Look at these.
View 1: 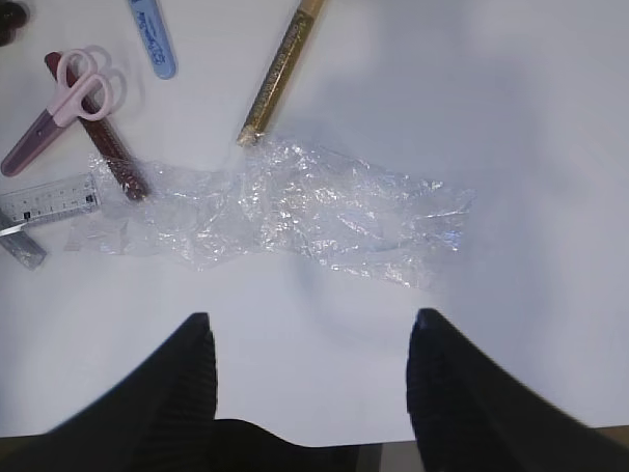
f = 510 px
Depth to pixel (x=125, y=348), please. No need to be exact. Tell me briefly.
About 0.39 m from the camera.
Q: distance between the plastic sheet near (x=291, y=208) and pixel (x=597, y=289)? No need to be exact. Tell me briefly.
Somewhere around 0.20 m.
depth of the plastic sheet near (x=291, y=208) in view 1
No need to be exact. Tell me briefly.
About 0.36 m.
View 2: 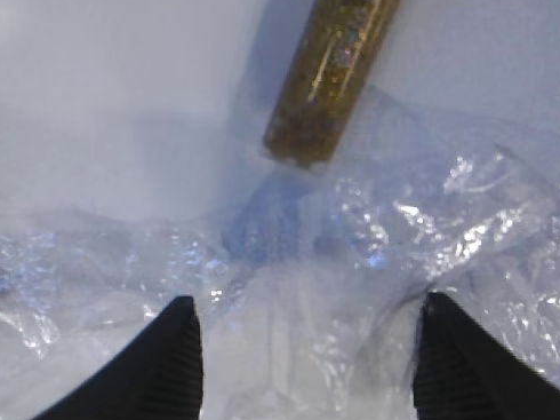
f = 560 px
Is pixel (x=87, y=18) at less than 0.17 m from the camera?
yes
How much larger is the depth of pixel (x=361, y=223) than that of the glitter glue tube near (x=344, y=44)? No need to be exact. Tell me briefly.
Close to 0.03 m.
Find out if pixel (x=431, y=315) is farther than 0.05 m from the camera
yes
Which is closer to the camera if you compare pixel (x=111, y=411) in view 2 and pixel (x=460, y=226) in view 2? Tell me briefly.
Going with pixel (x=111, y=411) in view 2.
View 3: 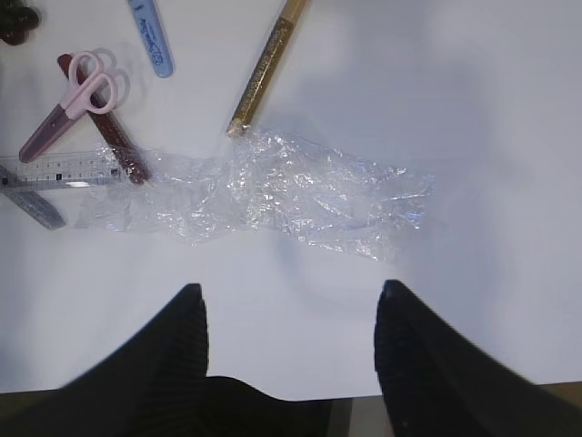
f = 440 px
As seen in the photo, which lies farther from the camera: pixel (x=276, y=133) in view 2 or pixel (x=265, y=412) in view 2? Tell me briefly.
Looks like pixel (x=265, y=412) in view 2.
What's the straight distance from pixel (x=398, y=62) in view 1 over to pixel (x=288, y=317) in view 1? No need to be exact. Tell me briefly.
About 0.19 m apart.
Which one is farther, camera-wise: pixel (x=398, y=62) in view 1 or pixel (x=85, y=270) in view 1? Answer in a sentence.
That would be pixel (x=85, y=270) in view 1.
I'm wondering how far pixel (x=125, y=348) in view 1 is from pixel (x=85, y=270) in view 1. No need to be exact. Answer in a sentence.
They're about 0.07 m apart.
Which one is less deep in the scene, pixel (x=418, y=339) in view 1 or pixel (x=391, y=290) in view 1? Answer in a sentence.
The nearer one is pixel (x=418, y=339) in view 1.
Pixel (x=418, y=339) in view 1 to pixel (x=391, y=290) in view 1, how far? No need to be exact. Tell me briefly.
Approximately 0.24 m.
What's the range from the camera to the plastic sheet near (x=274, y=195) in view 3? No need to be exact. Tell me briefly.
0.36 m or so.
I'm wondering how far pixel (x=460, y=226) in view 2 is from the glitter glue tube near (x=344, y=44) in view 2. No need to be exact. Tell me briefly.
Looks like 0.05 m.
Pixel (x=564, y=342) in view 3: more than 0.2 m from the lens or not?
yes
